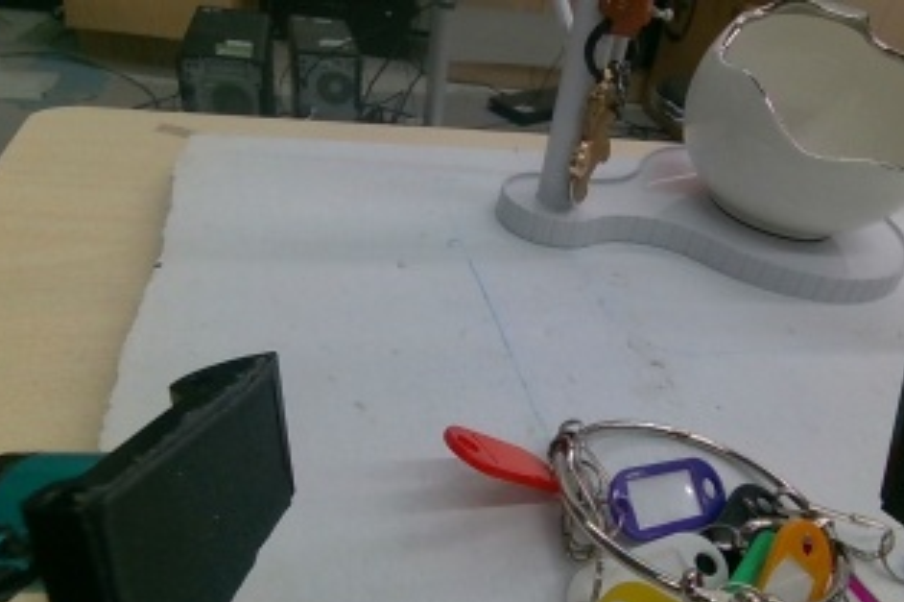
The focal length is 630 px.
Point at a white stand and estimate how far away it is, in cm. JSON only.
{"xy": [649, 208], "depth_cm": 34.4}
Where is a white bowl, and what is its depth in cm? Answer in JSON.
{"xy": [819, 119], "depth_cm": 38.3}
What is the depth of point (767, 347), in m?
0.29
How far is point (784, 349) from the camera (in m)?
0.29
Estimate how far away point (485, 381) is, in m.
0.24
